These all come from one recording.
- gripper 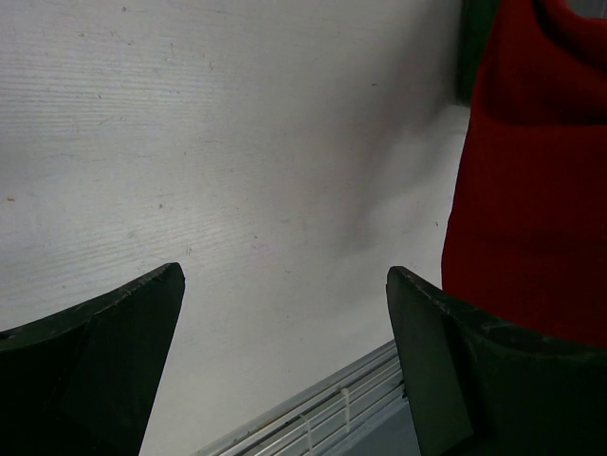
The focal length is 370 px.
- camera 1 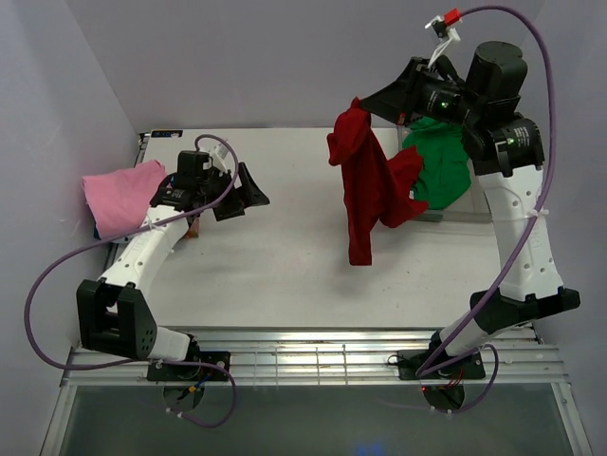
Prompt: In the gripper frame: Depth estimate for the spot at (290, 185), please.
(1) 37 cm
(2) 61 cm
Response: 1

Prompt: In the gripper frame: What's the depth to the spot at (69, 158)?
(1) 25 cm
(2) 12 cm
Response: 1

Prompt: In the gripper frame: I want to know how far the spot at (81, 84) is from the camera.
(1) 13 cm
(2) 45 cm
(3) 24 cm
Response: 3

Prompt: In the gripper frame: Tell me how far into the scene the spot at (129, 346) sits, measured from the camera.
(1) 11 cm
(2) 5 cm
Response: 1

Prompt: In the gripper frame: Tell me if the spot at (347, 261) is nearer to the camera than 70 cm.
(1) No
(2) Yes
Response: 2

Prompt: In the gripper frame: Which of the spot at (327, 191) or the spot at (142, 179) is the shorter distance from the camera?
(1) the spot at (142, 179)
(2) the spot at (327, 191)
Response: 1

